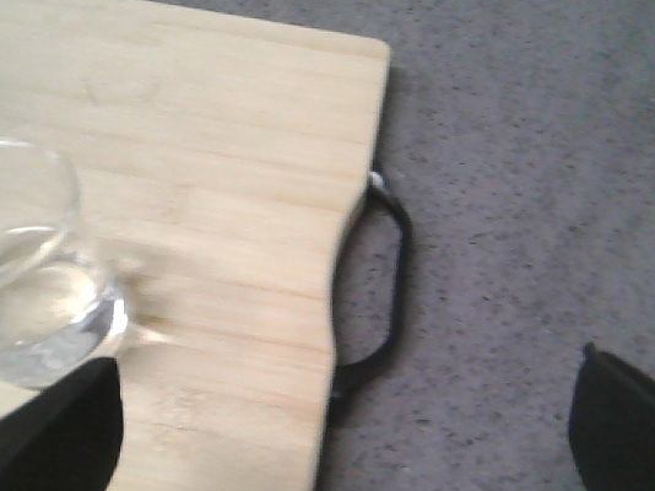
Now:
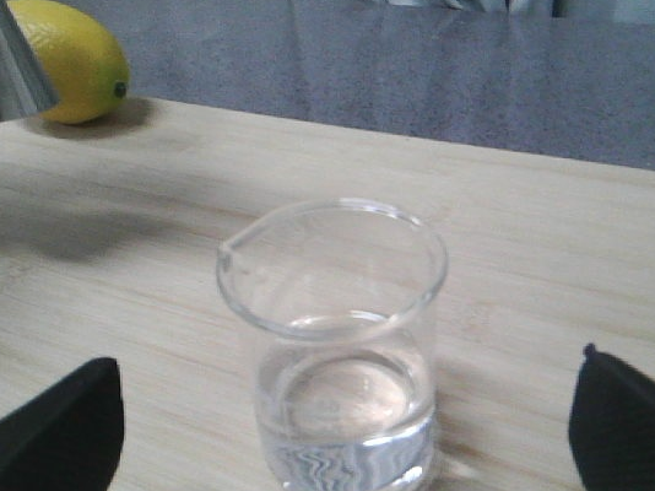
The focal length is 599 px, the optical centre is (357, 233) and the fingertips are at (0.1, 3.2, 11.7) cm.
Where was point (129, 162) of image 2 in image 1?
out of view
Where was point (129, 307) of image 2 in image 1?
out of view
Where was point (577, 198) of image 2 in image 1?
[278, 68]
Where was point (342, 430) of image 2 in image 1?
[43, 324]
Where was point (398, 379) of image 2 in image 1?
[86, 273]
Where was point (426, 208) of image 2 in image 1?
[136, 86]
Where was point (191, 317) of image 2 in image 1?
out of view
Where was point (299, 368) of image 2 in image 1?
out of view
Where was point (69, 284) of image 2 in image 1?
out of view
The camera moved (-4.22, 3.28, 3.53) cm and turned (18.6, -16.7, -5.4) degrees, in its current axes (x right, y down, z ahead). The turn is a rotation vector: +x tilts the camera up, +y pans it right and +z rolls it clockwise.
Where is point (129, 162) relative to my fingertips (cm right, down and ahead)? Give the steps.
In image 1: out of view, so can't triangulate
Depth: about 30.7 cm
Right of the camera = (x - centre x) * depth / focal length = (129 - 357) * 30.7 / 599 = -11.7 cm
Down from the camera = (y - centre y) * depth / focal length = (162 - 233) * 30.7 / 599 = -3.6 cm
Offset = (right, down, depth) - fingertips = (-11.7, -3.6, 30.7) - (0.1, 3.2, 11.7) = (-11.8, -6.8, 19.0) cm
Is that point where the fingertips would close? no
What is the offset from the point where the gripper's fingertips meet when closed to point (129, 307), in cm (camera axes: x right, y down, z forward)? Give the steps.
In image 1: out of view, so can't triangulate
Depth: about 21.1 cm
Right of the camera = (x - centre x) * depth / focal length = (129 - 357) * 21.1 / 599 = -8.0 cm
Down from the camera = (y - centre y) * depth / focal length = (307 - 233) * 21.1 / 599 = 2.6 cm
Offset = (right, down, depth) - fingertips = (-8.0, 2.6, 21.1) - (0.1, 3.2, 11.7) = (-8.1, -0.6, 9.4) cm
Is that point where the fingertips would close? no
